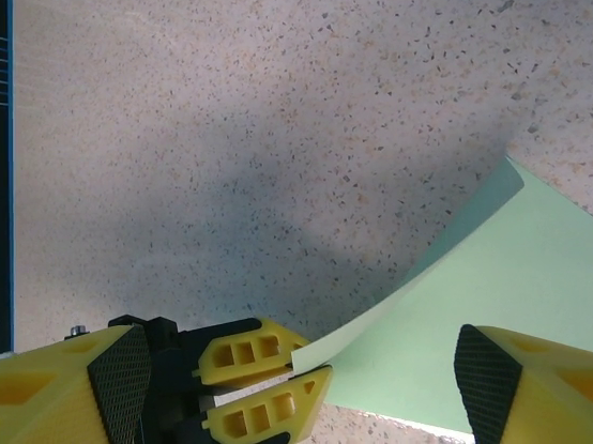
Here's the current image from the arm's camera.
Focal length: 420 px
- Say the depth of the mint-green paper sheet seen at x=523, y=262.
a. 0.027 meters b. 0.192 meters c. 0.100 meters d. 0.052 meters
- b.
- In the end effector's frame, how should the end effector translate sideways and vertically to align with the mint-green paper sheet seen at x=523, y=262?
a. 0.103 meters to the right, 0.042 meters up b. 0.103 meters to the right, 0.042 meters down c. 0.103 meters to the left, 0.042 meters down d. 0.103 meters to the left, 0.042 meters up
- b.
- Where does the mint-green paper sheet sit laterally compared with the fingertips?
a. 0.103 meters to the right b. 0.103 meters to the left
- a.
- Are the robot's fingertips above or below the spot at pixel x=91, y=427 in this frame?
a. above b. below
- a.
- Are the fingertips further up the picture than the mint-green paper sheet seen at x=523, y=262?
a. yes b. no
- b.
